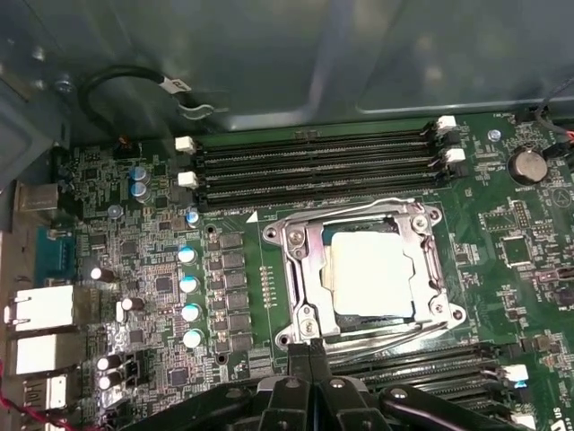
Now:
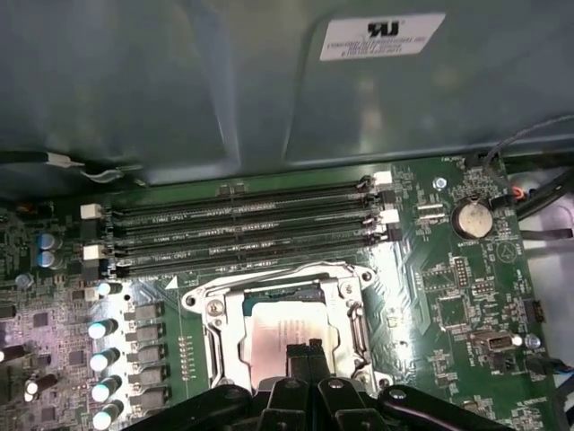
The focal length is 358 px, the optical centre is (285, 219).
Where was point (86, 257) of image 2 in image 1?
[182, 182]
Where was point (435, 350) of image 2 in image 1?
[503, 285]
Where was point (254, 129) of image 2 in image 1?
[348, 56]
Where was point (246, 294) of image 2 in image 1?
[325, 226]
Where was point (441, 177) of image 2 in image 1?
[495, 129]
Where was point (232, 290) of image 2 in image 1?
[311, 222]
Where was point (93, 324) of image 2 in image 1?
[182, 250]
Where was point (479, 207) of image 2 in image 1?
[533, 155]
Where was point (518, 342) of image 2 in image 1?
out of view
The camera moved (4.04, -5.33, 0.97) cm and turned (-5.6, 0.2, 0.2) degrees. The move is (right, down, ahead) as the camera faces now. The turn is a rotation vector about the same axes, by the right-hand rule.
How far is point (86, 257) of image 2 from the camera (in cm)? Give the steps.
In image 1: (182, 182)
Lens distortion: small
Without the rotation = (182, 182) rotated by (5.6, -0.2, -0.2) degrees = (179, 146)
Shift in y = 146 − 257 = -111 px
Pixels from centre = 146 − 219 = -73 px
Depth = (focal length × move down − pixels from centre × move ahead) ÷ shift = (358 × (-5.33) − (-73) × 0.97) ÷ (-111) = (-1908.14 − (-70.81)) ÷ (-111) = -1837.33 ÷ (-111) = 16.6 cm
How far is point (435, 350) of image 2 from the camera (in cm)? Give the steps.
In image 1: (503, 285)
Lens distortion: small
Without the rotation = (503, 285) rotated by (5.6, -0.2, -0.2) degrees = (499, 249)
Shift in y = 249 − 350 = -101 px
Pixels from centre = 249 − 219 = 30 px
Depth = (focal length × move down − pixels from centre × move ahead) ÷ shift = (358 × (-5.33) − 30 × 0.97) ÷ (-101) = (-1908.14 − 29.1) ÷ (-101) = -1937.24 ÷ (-101) = 19.2 cm
